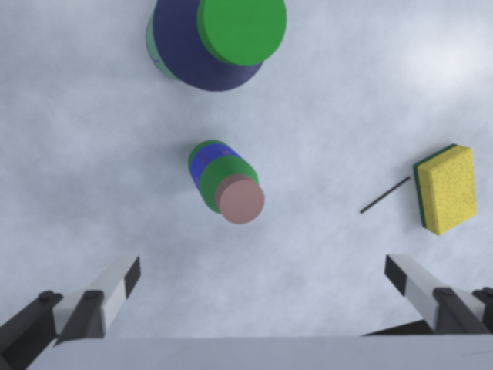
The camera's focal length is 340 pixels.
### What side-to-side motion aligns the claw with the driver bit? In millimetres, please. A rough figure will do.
right: 146

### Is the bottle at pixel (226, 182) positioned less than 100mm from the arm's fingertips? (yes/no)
Yes.

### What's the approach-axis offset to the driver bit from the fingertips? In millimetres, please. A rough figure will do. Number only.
210

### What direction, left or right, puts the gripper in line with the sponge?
right

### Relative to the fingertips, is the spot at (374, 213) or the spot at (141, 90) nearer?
spot at (141, 90)

